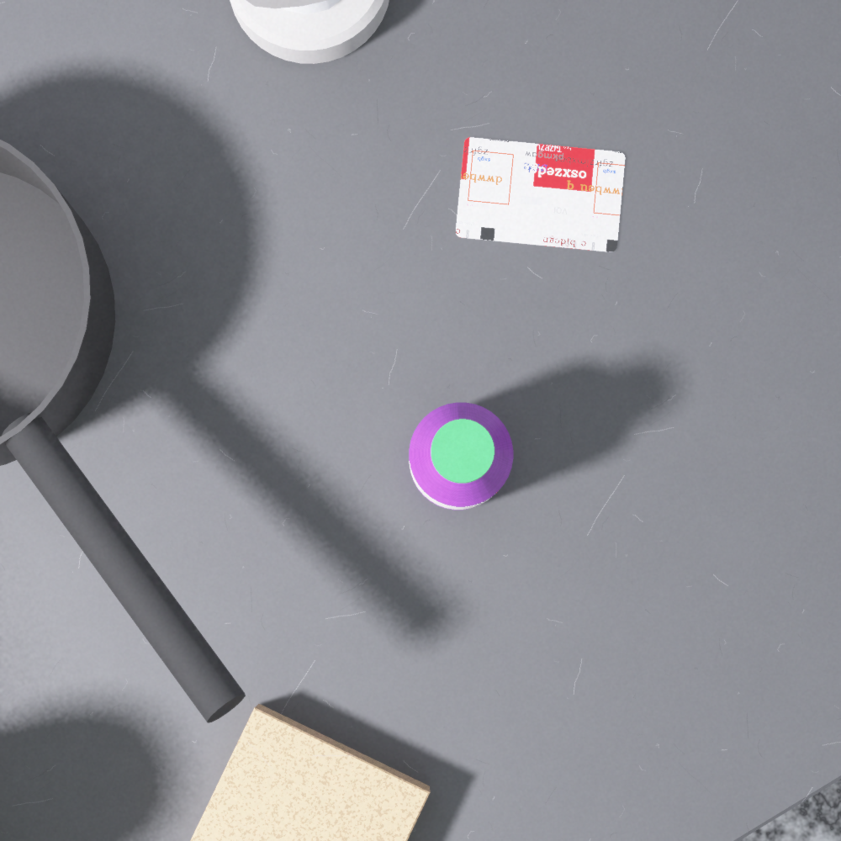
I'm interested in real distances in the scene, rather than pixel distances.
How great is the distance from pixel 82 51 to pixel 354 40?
0.148 meters

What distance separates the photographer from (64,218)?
1037mm

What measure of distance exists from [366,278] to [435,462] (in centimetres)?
15.0

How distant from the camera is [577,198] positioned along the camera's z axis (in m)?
1.041

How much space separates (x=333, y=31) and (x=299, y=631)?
312 mm

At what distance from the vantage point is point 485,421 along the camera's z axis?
3.121 feet

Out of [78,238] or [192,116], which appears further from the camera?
[192,116]

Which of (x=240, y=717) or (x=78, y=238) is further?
(x=240, y=717)

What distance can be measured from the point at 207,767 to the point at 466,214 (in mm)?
321

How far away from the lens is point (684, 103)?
1046 mm

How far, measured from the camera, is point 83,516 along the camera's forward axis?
925 mm

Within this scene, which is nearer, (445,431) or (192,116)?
(445,431)

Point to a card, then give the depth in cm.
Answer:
(540,194), 104.1 cm

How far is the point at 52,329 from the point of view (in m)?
1.033

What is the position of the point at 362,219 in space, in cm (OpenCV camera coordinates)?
(-3.1, -10.7, 104.1)

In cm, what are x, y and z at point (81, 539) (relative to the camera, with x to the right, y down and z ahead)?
(-16.0, 5.6, 92.6)

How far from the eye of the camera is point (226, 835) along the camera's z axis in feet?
3.249

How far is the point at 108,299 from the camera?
101.4 cm
